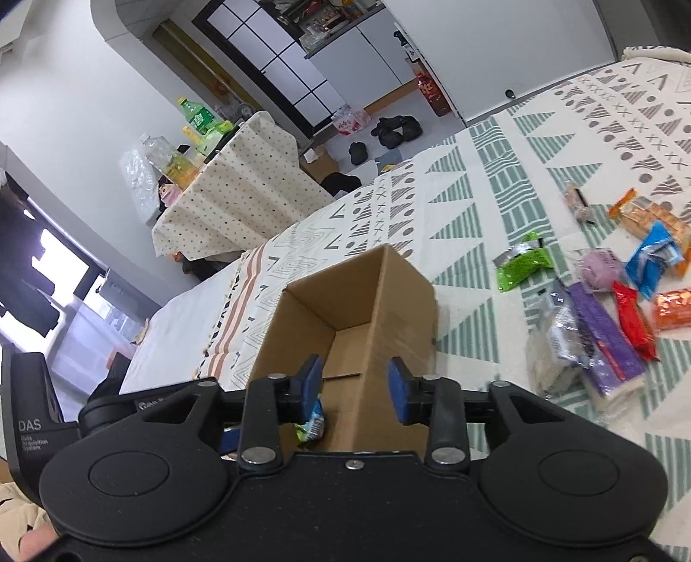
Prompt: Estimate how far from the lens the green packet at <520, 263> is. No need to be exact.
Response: 0.27 m

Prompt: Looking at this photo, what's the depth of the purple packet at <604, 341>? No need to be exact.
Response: 0.17 m

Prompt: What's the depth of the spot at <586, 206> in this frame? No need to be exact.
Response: 0.25 m

